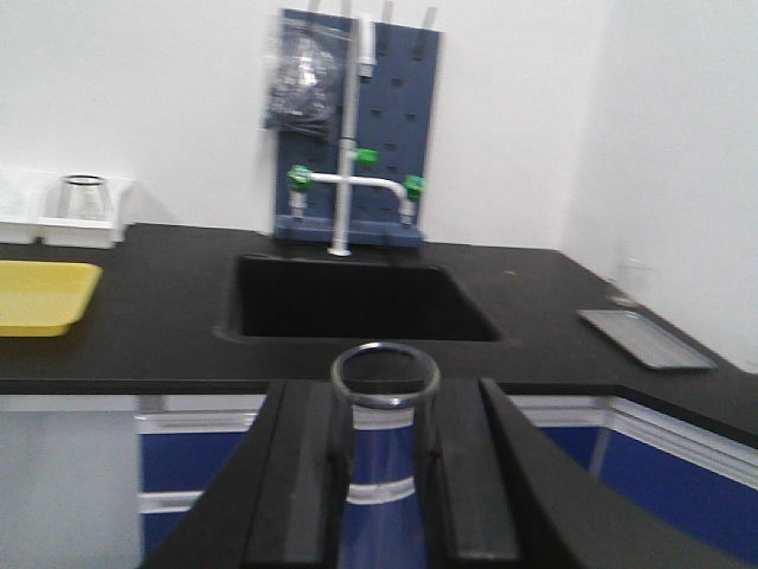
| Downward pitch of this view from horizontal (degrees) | 21 |
